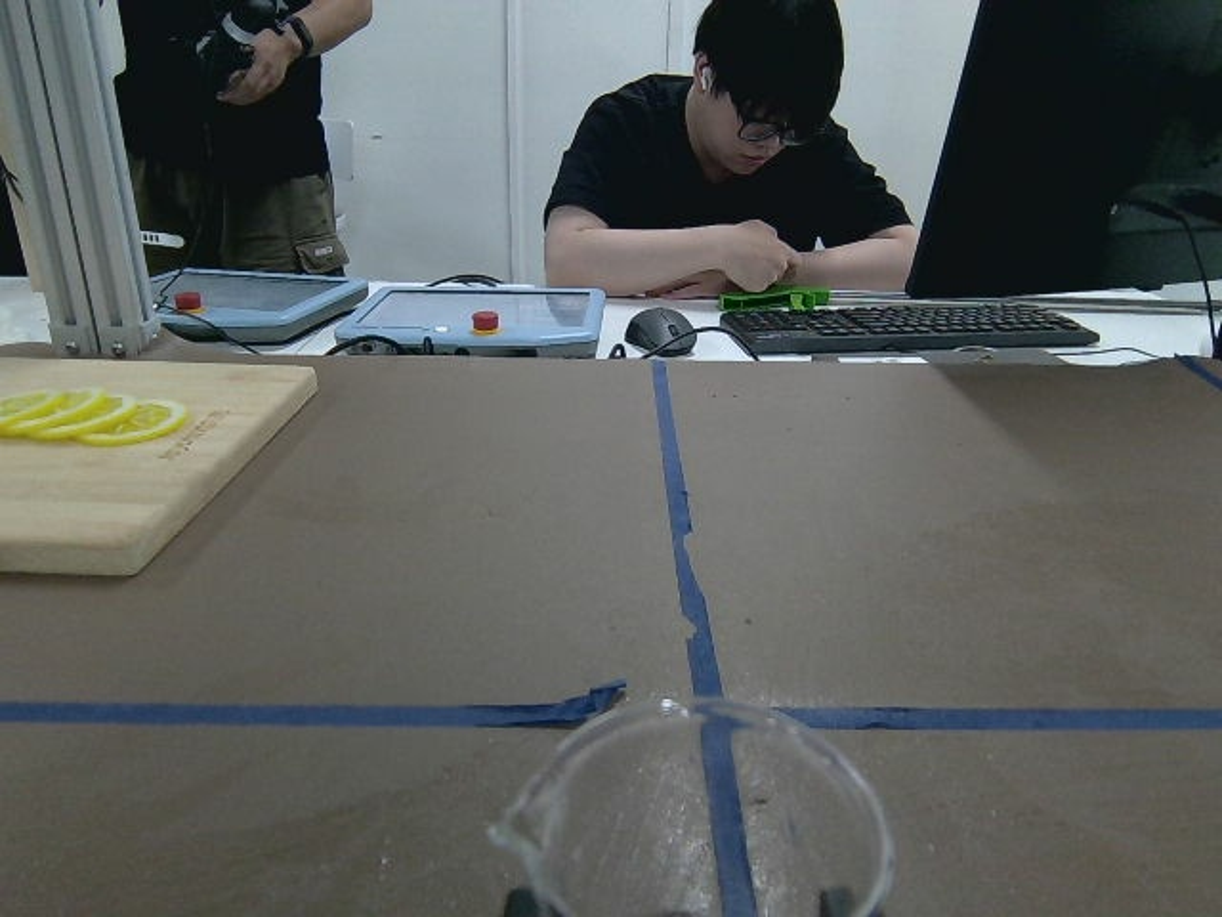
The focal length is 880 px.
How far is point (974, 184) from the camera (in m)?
0.67
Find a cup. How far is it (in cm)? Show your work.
Location: (701, 807)
Edges: (510, 808), (881, 808)
Apparent size = 881 - 510 = 371 px
Real size: about 11.2 cm
Distance from the camera = focal length * real size / apparent size = 880 * 11.2 / 371 = 26.6 cm
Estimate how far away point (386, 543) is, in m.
0.41
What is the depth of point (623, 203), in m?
1.28
